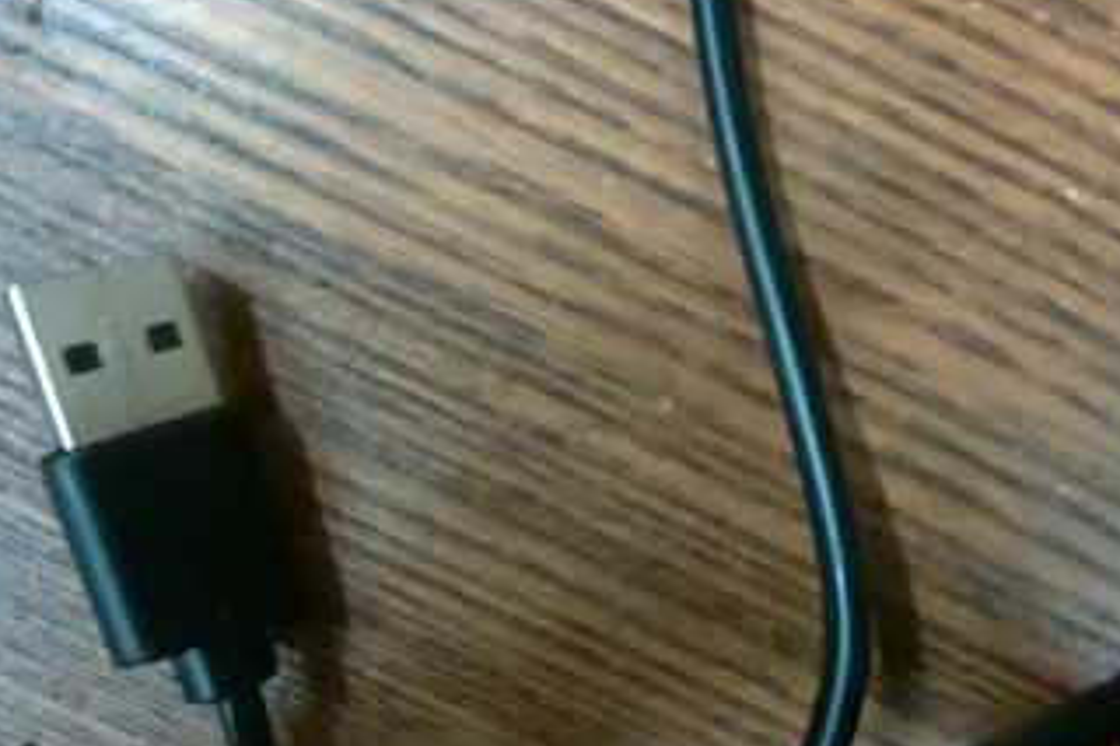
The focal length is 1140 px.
What is the depth value of the USB plug at [159, 485]? -> 89 millimetres
What's the end-to-end length of the USB plug at [159, 485]? -> 36 millimetres
